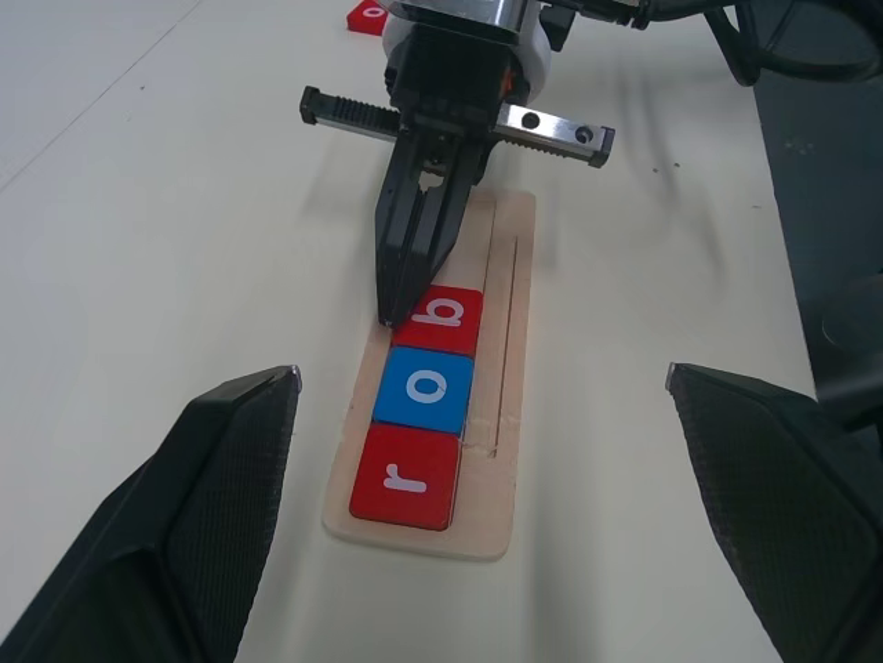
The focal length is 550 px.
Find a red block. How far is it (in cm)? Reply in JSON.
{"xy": [409, 466], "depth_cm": 18.5}
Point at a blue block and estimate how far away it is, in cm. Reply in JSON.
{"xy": [424, 386], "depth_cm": 20.1}
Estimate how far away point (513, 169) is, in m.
0.28
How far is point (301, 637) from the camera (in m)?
0.17
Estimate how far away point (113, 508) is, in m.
0.06
